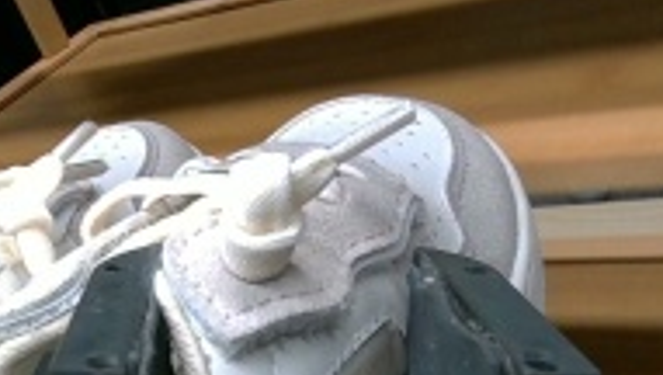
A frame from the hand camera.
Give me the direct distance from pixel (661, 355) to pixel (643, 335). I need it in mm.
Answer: Roughly 16 mm
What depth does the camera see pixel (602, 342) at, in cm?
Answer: Roughly 38.8 cm
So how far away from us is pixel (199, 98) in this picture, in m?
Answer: Roughly 0.310 m
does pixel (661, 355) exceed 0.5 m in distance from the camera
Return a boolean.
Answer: False
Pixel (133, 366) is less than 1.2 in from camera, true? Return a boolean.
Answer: False
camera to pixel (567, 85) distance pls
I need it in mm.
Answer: Roughly 227 mm
